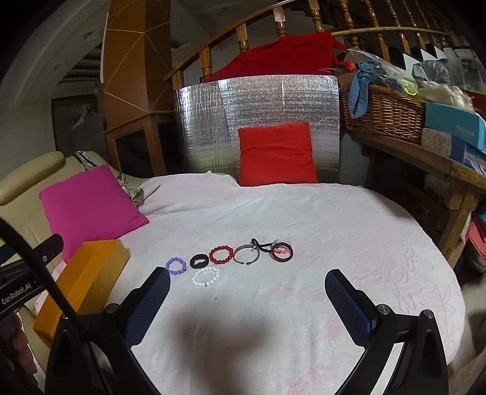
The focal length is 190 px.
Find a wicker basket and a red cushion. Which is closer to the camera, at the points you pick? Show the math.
Wicker basket: at (388, 111), depth ≈ 48.7 cm
Red cushion: at (275, 154), depth ≈ 93.4 cm
Compare the depths: 48.7 < 93.4
Closer: wicker basket
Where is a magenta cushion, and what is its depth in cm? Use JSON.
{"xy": [88, 206], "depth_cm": 50.5}
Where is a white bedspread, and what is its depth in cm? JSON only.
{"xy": [265, 329], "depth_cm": 26.5}
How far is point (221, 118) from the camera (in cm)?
102.0
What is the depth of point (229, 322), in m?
0.28
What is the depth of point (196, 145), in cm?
112.9
